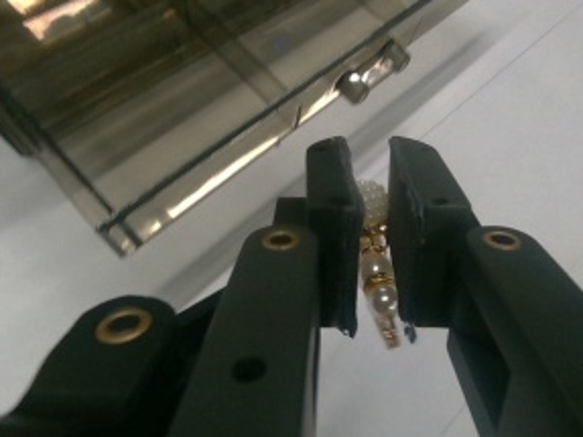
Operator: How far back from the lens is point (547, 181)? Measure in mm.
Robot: roughly 205 mm
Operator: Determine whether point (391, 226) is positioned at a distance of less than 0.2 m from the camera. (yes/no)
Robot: yes
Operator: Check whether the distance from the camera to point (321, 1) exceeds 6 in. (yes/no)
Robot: yes
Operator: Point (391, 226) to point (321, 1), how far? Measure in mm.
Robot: roughly 192 mm
